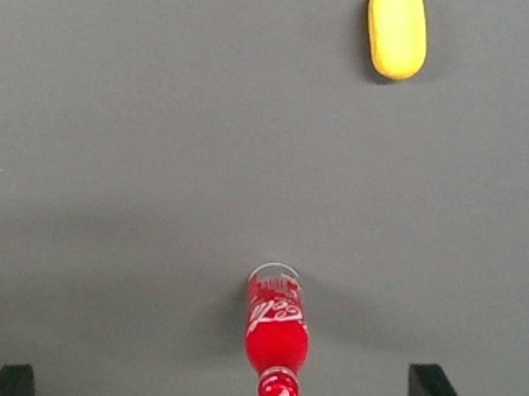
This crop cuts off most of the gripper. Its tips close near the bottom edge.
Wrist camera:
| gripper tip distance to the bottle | 14.1 in |
